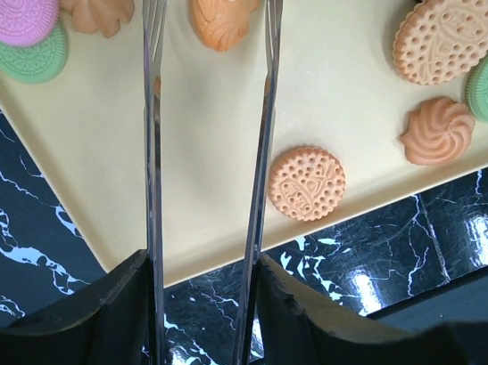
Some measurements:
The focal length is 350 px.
Whether the orange swirl cookie near 437,137 is to the gripper's right. Yep
The dotted tan cookie near 307,180 sits on which side of the fingers, left or right? Right
Could you work out how far sideways the hand needs to shift to line up with the tray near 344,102? Right by 8cm
